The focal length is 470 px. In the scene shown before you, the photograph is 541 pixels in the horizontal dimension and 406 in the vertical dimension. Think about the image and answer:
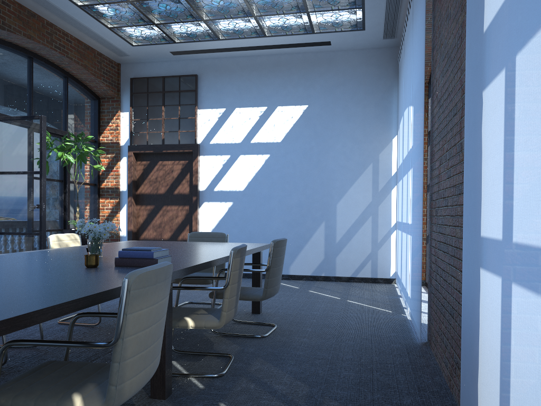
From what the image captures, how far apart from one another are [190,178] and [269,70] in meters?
2.42

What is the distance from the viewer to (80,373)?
218cm

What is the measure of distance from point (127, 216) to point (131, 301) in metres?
7.32

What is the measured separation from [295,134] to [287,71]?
113 centimetres

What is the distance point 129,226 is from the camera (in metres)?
8.84

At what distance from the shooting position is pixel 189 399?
2.91 m

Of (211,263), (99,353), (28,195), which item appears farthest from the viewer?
(28,195)

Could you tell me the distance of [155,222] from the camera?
889cm

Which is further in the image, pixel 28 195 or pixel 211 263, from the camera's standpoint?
pixel 28 195

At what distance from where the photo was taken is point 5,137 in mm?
6446

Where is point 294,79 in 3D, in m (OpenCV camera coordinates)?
(0.41, -2.51, 8.26)

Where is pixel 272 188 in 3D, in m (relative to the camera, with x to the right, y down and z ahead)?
(0.04, -0.59, 8.35)

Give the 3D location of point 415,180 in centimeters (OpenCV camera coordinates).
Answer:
(149, -43, 480)

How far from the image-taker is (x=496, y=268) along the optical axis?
1743mm

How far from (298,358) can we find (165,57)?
6635 millimetres

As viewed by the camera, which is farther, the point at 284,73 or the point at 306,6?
the point at 284,73

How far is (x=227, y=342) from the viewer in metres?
4.22

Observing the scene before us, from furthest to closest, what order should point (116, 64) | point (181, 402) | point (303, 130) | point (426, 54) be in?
point (116, 64) → point (303, 130) → point (426, 54) → point (181, 402)

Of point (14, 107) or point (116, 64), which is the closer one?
point (14, 107)

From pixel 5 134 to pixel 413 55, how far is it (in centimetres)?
542

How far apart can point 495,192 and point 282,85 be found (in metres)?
6.95

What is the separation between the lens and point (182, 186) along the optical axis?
8768mm

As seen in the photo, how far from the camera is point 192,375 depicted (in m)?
3.29
